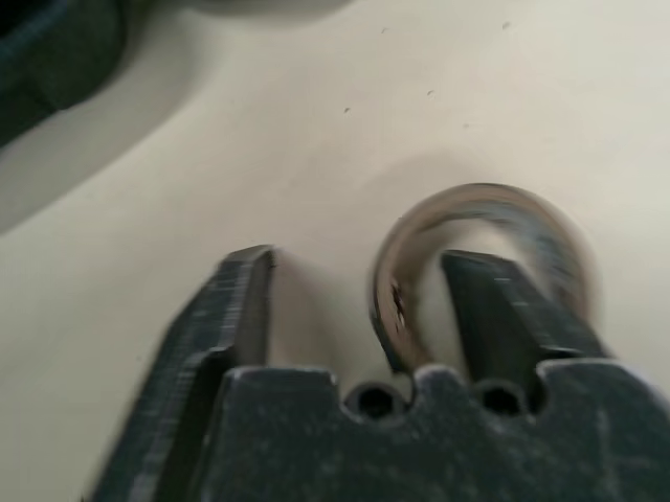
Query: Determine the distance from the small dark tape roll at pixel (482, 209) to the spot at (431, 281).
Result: The vector from the small dark tape roll at pixel (482, 209) to the spot at (431, 281) has a length of 0.023 m.
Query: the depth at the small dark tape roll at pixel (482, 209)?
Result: The range from the camera to the small dark tape roll at pixel (482, 209) is 0.108 m.
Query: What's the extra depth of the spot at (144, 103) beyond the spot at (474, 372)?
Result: The extra depth of the spot at (144, 103) over the spot at (474, 372) is 0.038 m.
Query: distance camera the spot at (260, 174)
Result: Measured from the camera, the spot at (260, 174) is 0.118 m away.
